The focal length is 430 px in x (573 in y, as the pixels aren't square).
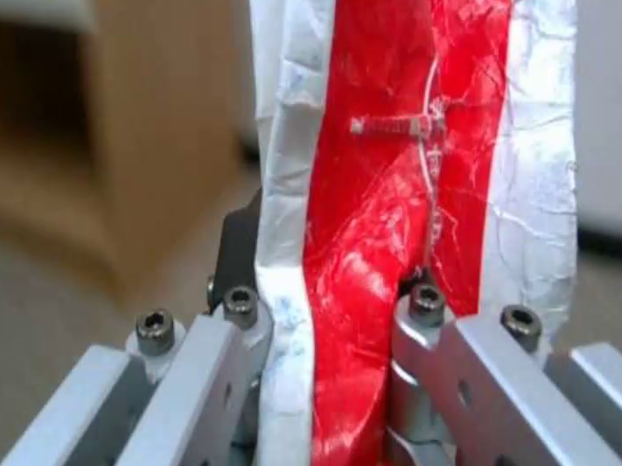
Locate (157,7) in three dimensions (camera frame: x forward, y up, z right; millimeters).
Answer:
(475, 200, -182)

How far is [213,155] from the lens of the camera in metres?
0.656

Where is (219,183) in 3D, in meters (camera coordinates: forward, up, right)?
(0.688, 0.062, -0.154)

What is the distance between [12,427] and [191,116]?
1.147ft

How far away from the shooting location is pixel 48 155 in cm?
66.3

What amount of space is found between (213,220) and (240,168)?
0.347 ft

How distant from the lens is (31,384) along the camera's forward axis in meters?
0.427

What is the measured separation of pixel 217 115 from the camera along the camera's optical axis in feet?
2.134

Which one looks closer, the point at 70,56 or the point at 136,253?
the point at 136,253

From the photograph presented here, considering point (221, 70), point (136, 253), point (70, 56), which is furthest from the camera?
point (70, 56)

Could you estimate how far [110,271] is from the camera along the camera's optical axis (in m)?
0.511

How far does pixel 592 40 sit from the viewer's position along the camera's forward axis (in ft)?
1.995

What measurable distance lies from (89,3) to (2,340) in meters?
0.310

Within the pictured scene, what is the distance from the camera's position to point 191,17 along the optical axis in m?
0.541

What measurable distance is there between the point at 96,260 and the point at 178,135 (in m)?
0.163

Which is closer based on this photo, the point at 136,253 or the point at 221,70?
the point at 136,253

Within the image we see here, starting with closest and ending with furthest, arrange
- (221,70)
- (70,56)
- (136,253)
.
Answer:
(136,253) < (221,70) < (70,56)

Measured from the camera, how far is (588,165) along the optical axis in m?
0.662

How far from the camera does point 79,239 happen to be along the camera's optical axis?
20.10 inches

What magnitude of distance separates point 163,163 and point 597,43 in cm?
60.0

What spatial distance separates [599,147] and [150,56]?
24.82 inches

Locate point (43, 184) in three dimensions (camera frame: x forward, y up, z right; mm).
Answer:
(588, 54, -399)
